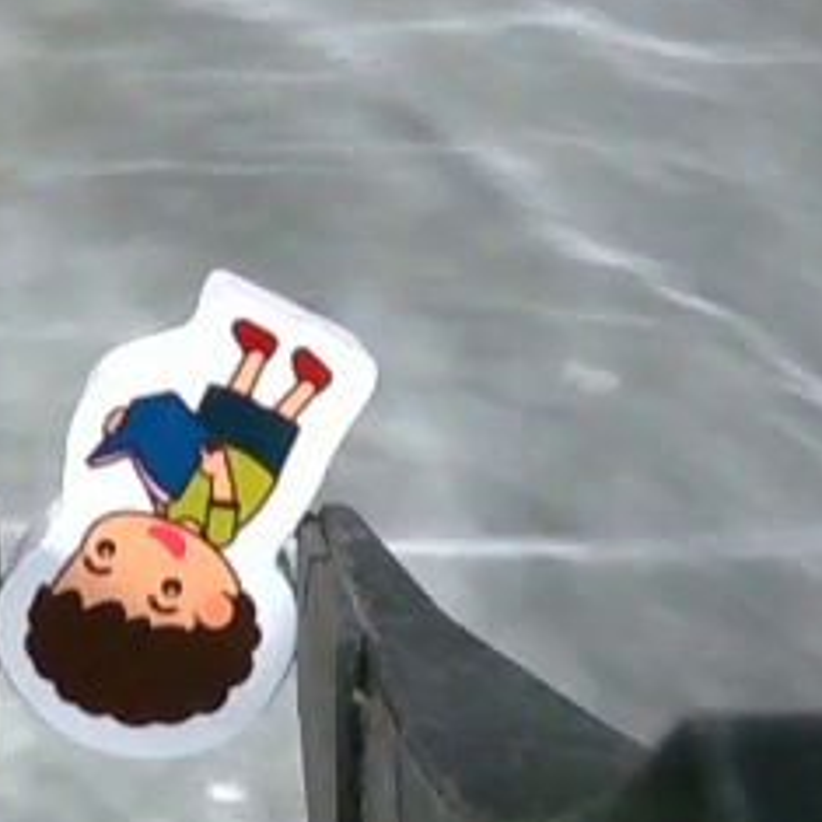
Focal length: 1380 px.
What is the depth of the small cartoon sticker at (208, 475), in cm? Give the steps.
Actual size ≈ 5.0 cm
Endpoints: (96, 745), (282, 300)
Apparent size = √((282 − 96)² + (745 − 300)²) = 482 px
Depth = focal length × actual size / apparent size = 1380 × 5.0 / 482 = 14.3 cm
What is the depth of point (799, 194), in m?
0.273
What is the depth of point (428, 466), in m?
0.272
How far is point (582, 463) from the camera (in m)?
0.270
